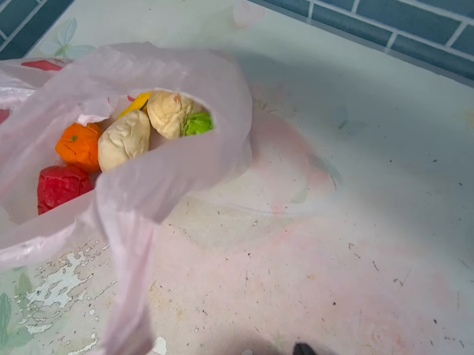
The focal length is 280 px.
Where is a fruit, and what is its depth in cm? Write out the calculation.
Location: (124, 140)
Edge pixels: (97, 152), (150, 125)
Span in the image = sqrt((150 - 97)**2 + (152 - 125)**2) = 59 px
Actual span ~ 6.9 cm
Depth = focal length * actual span / span in the image = 280 * 6.9 / 59 = 32.7 cm
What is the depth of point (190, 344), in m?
0.323
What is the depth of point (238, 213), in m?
0.359
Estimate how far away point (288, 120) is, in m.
0.387
